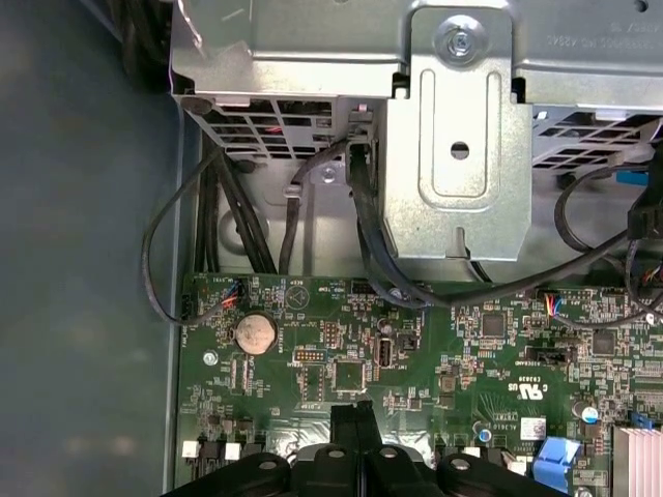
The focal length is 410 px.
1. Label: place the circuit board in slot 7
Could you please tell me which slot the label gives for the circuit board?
The label says the circuit board should go in slot 7.
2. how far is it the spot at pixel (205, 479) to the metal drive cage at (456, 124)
Roughly 124 mm
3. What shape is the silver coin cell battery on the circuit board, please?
Round and flat
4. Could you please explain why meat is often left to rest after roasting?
Resting lets the juices settle back through the meat, so it stays moist when sliced.
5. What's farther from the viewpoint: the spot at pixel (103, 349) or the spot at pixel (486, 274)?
The spot at pixel (486, 274)
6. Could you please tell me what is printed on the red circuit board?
The circuit board is green, with white markings including a UL-style logo.
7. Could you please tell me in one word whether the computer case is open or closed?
Open
